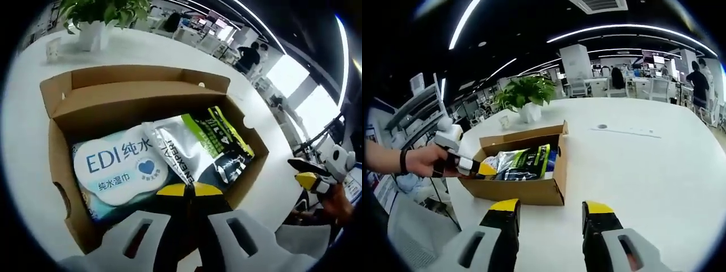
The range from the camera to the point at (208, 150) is 15.0 centimetres.
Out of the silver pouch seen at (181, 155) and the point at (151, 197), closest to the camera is the point at (151, 197).
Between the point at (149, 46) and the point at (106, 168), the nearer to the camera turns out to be the point at (106, 168).
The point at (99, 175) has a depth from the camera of 8.5 centimetres.
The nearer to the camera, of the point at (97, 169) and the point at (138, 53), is the point at (97, 169).
